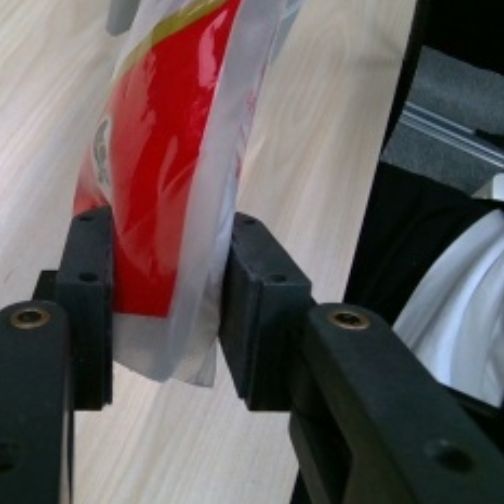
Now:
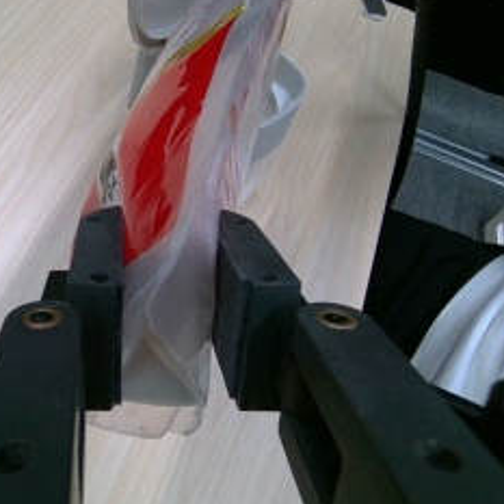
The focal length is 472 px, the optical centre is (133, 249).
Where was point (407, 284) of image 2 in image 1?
[399, 236]
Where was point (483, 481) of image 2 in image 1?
on the gripper
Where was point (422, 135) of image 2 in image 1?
[409, 106]
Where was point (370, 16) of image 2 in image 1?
out of view
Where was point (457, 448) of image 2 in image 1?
on the gripper
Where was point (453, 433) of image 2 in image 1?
on the gripper
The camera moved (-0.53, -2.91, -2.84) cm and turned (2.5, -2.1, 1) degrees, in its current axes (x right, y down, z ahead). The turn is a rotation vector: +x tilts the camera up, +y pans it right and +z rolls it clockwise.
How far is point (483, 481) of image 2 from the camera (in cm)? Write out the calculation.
In image 1: it moves with the camera, so can't triangulate
Estimated depth ≈ 4.7 cm
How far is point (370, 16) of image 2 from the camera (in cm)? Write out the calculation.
In image 1: out of view, so can't triangulate
Estimated depth ≈ 48.7 cm
